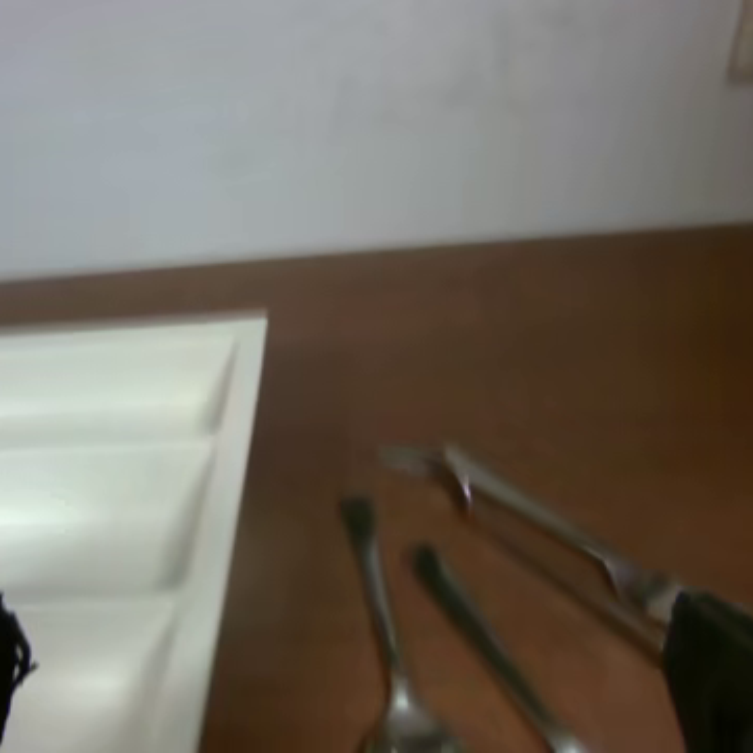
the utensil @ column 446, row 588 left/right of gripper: Right
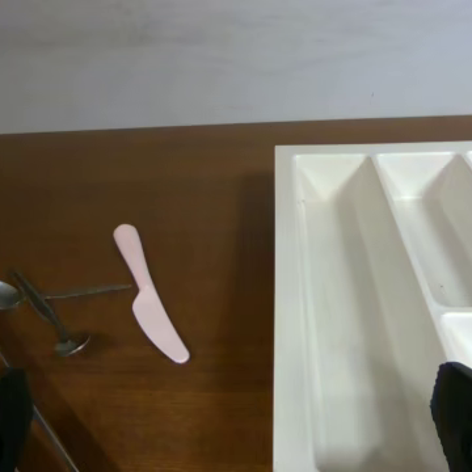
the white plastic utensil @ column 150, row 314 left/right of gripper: Left
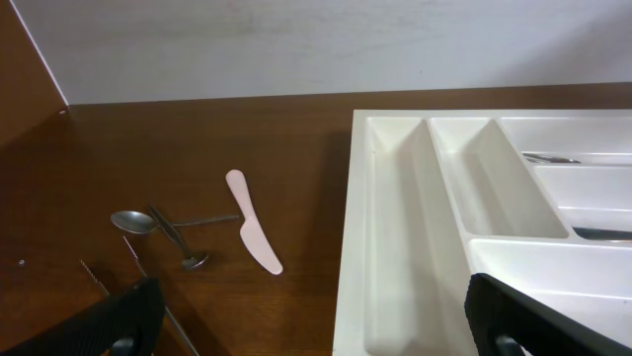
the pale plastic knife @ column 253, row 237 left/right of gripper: Left
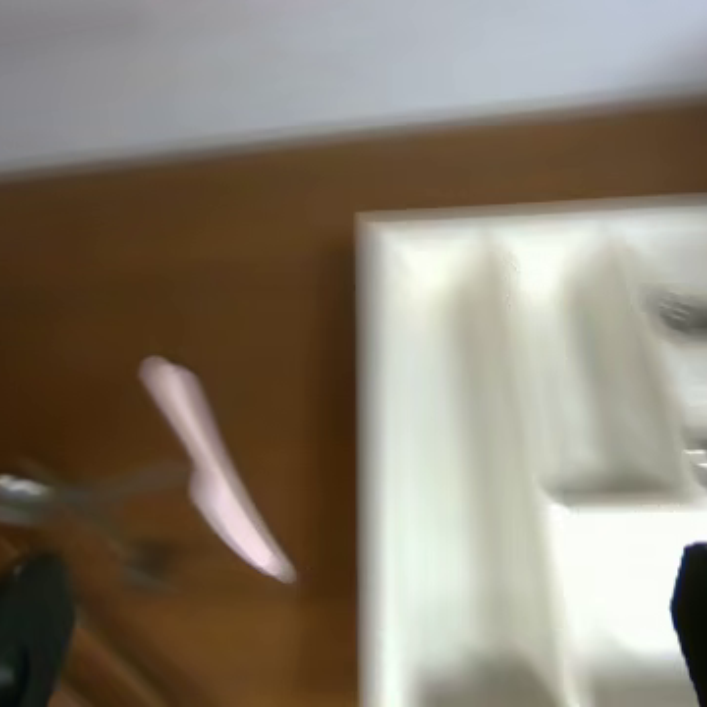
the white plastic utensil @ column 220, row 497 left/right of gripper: Left
